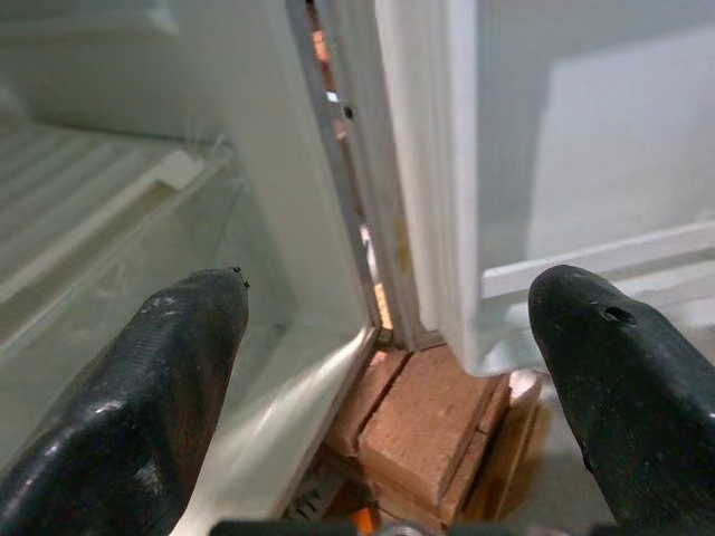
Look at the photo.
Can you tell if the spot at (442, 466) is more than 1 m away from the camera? No.
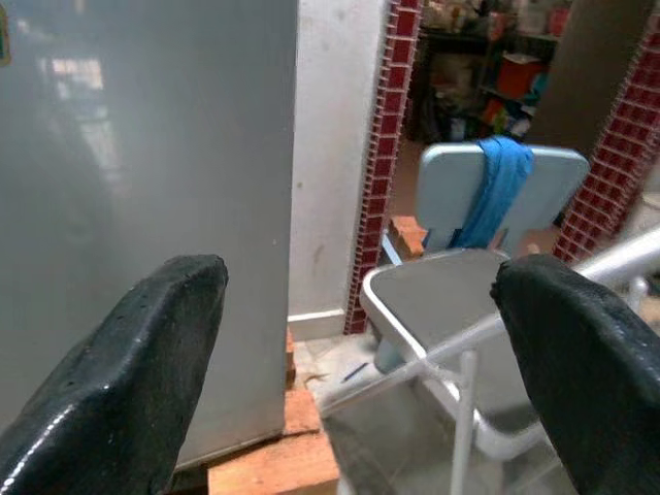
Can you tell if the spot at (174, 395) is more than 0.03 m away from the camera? Yes.
